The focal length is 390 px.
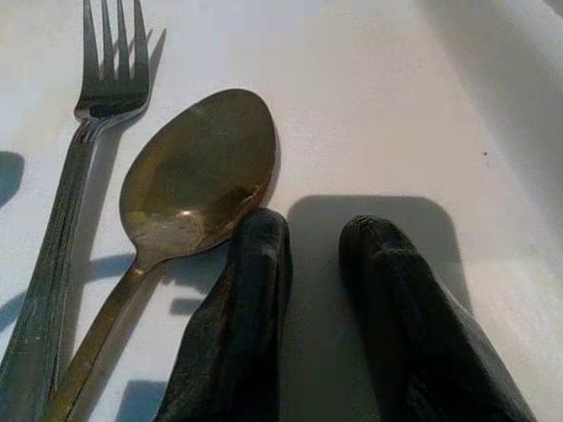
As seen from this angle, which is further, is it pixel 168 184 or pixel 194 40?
pixel 194 40

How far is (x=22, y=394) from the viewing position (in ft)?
0.260

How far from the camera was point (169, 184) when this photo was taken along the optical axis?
10.3cm

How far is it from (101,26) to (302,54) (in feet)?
0.259

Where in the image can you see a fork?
(68, 225)

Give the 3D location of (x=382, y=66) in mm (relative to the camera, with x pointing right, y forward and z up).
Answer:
(37, 144, 54)

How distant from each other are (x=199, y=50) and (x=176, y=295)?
98 millimetres

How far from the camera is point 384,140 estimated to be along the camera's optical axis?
124 millimetres

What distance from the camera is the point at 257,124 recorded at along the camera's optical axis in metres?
0.124

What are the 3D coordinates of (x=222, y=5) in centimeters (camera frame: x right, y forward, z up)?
(-2.6, 17.1, 9.0)

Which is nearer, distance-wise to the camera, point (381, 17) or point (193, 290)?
point (193, 290)

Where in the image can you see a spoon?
(189, 192)

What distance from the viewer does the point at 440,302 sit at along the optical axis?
69 mm

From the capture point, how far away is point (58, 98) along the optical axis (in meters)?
0.134

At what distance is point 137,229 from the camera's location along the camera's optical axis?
97mm

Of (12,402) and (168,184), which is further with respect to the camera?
(168,184)

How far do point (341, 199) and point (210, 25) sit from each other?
0.098 m

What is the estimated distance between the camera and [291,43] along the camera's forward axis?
0.505 ft
